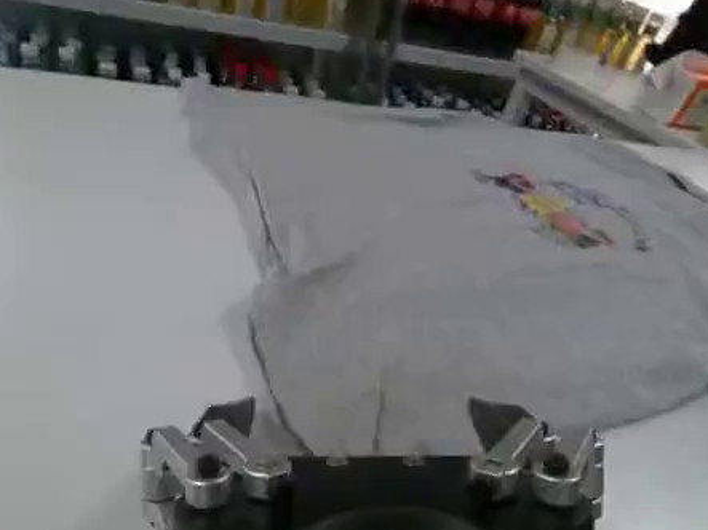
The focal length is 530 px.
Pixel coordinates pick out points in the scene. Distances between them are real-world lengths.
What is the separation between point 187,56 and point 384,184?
1096 millimetres

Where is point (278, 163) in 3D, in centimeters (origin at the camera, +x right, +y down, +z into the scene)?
(-6.3, -8.4, 44.0)

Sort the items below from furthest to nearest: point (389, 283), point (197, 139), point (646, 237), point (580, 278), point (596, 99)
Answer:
point (596, 99) > point (646, 237) > point (197, 139) > point (580, 278) > point (389, 283)

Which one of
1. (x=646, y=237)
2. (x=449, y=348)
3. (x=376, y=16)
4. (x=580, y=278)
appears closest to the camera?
(x=449, y=348)

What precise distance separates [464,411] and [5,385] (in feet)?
0.664

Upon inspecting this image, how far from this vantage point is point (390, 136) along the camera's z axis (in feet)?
1.825

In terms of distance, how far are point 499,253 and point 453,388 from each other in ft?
0.532

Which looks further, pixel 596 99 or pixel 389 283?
pixel 596 99

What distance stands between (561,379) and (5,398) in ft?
0.885

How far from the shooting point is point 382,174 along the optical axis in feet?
1.545

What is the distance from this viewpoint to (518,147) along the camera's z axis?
0.629m

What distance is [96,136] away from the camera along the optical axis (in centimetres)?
40.5

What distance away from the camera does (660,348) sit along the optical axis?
1.130ft

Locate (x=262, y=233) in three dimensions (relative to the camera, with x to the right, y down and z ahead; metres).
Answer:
(-0.060, -0.020, 0.347)

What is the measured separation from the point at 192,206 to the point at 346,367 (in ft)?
0.547

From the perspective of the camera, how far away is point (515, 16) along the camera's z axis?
4.672ft

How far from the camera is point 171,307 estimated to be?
0.883 ft

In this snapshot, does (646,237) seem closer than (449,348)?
No

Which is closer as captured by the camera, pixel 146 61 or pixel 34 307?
pixel 34 307

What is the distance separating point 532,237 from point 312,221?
187mm

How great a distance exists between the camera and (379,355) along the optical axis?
274 millimetres

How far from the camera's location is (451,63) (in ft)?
4.634

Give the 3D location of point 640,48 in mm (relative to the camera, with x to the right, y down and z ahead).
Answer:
(835, -632, 1583)
